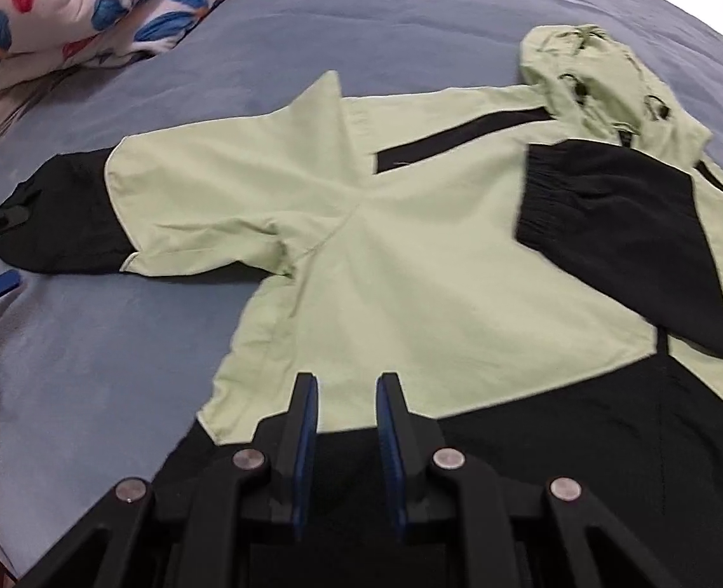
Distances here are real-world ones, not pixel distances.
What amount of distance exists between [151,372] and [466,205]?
24.9cm

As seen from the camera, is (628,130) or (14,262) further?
(628,130)

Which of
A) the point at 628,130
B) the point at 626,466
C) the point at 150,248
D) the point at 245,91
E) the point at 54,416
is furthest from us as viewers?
the point at 245,91

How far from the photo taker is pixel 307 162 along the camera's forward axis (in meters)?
0.299

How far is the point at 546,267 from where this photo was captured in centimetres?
24.7

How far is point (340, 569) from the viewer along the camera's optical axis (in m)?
0.157

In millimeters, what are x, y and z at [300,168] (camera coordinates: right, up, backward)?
(-48, 100, -296)

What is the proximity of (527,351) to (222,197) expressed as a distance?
0.245 meters

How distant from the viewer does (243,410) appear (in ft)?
0.676

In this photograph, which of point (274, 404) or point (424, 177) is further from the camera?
point (424, 177)

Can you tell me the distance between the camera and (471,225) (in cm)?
26.8

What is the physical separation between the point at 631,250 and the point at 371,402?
0.227 m

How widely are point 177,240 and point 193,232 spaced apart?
0.051 feet

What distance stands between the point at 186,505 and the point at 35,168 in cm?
55.2

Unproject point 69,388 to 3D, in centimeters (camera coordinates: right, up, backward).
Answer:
(-20.3, -6.8, -21.0)

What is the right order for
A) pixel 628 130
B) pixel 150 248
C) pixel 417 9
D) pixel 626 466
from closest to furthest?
1. pixel 626 466
2. pixel 150 248
3. pixel 628 130
4. pixel 417 9

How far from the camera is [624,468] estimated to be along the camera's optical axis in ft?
0.557

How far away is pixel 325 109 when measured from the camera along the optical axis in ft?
1.036

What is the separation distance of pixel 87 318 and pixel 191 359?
103 millimetres

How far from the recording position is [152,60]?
0.486 metres

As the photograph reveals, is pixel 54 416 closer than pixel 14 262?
Yes

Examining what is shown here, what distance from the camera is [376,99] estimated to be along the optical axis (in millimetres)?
357

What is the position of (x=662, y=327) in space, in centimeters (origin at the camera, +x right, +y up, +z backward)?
(21.6, -2.5, -21.7)
